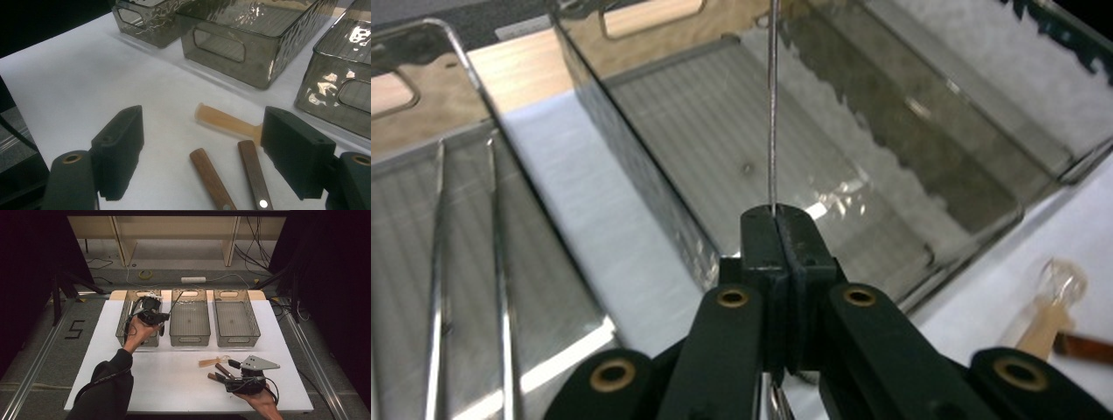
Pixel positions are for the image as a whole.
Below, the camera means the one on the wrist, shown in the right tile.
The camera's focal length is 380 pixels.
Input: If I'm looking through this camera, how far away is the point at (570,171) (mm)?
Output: Roughly 258 millimetres.
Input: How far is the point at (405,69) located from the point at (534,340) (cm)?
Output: Roughly 16.9 centimetres.
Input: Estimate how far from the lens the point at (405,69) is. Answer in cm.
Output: Roughly 21.2 centimetres.
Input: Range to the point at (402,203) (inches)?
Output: Roughly 9.0 inches.
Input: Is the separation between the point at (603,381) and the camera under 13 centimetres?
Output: Yes.
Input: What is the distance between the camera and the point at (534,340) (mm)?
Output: Roughly 204 millimetres.
